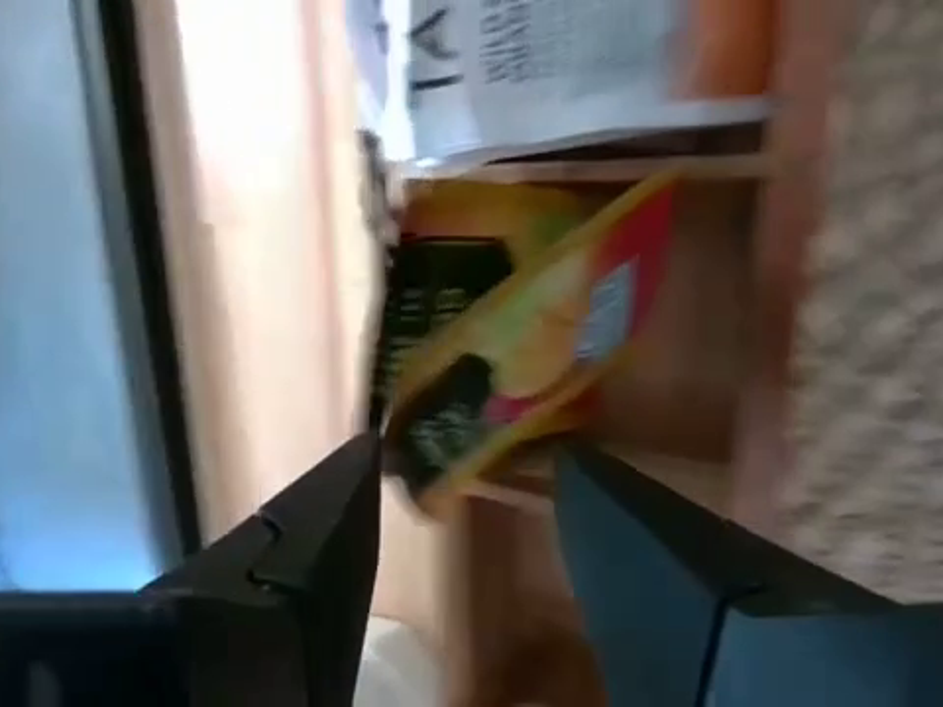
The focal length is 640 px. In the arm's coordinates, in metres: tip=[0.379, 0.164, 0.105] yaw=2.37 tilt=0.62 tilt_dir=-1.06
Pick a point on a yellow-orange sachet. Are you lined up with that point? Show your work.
Yellow-orange sachet: at (525, 354)
Where the gripper would land, going straight down: (539, 435)
Error right in the image ≈ -0.002 m
Error up in the image ≈ 0.018 m
Image right, in the arm's axes = (cos(yaw), sin(yaw)) = (cos(2.37), sin(2.37)) = (-0.717, 0.697)
Image up, in the arm's axes = (-sin(yaw), cos(yaw)) = (-0.697, -0.717)
Move = error right × image right + error up × image up = -0.002 × (-0.717, 0.697) + 0.018 × (-0.697, -0.717) = (-0.011, -0.014) m
Goal = tip + move = (0.379, 0.164) + (-0.011, -0.014) = (0.368, 0.150) m
Length of the move = √((-0.011)² + (-0.014)²) = 0.018 m
Lined up (within 0.02 m)? 0.018 < 0.02, so yes
